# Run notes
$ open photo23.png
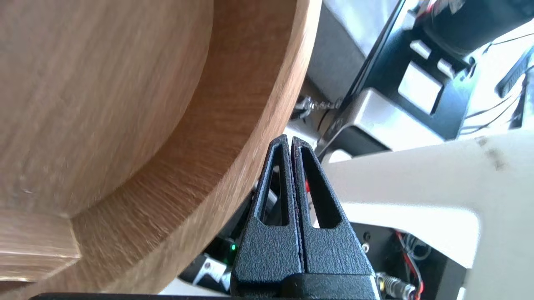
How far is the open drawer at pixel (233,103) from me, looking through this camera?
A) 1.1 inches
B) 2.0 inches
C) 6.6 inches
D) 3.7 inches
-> C) 6.6 inches
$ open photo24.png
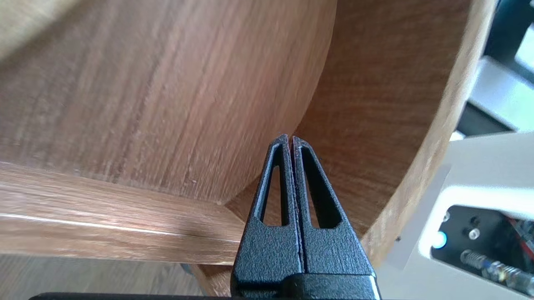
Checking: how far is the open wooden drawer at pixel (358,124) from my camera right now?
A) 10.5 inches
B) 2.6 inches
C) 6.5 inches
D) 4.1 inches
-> C) 6.5 inches
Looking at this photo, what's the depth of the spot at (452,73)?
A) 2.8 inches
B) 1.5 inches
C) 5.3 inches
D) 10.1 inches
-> C) 5.3 inches
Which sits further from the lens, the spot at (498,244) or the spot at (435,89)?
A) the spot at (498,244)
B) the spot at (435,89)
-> A) the spot at (498,244)
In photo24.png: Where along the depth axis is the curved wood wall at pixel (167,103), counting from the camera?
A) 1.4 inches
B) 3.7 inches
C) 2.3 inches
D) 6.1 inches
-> D) 6.1 inches
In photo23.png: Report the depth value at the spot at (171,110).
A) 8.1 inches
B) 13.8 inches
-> A) 8.1 inches
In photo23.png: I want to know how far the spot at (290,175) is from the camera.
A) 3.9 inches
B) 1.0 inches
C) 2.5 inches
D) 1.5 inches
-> A) 3.9 inches
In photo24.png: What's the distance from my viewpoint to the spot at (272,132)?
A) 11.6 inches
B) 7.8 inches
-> B) 7.8 inches
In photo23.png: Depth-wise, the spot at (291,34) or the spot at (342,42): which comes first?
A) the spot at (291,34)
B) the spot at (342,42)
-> A) the spot at (291,34)
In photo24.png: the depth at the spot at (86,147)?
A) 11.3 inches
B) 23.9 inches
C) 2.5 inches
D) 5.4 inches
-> D) 5.4 inches
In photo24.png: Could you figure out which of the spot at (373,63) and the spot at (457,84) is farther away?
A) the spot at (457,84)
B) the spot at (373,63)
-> B) the spot at (373,63)
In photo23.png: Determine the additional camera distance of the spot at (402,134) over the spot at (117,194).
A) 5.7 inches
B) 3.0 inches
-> A) 5.7 inches
